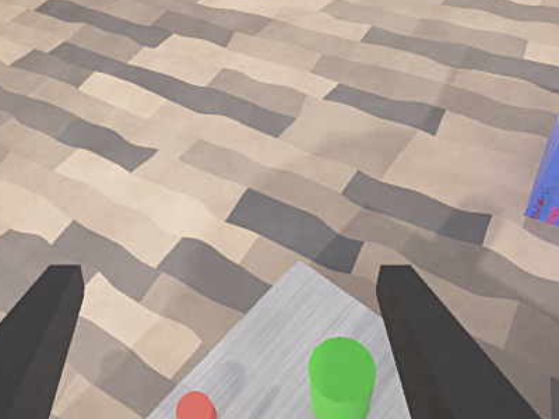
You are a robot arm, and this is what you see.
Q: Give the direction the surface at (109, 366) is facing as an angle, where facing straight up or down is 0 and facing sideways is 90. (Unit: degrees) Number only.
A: 0
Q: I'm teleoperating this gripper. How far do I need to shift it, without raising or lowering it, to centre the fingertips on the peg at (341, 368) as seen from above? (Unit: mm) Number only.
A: 37
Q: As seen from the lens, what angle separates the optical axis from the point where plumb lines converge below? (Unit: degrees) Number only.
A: 37
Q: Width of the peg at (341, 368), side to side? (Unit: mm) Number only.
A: 29
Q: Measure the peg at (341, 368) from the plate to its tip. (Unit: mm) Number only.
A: 45
